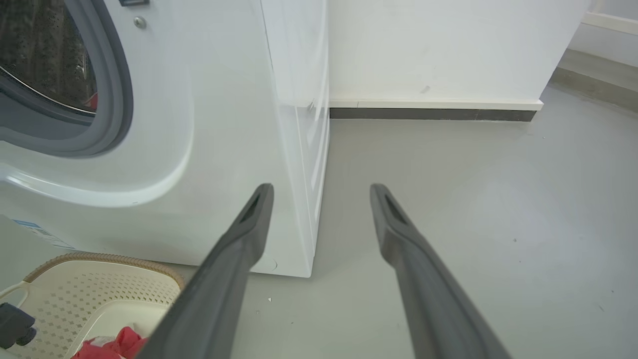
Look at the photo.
From where the picture was taken, the dark baseboard @ (433, 113) is about 0.833 metres away.
Of the surface at (161, 15) and the surface at (387, 344), the one nearer the lens is the surface at (161, 15).
In camera coordinates, the surface at (57, 161) has a depth of 0.330 metres.
As for the surface at (230, 156) and the surface at (431, 175), the farther away is the surface at (431, 175).
Measured from the camera, the surface at (264, 67) is 0.182 metres away.
From the lens, the surface at (223, 312) is about 0.060 metres away.
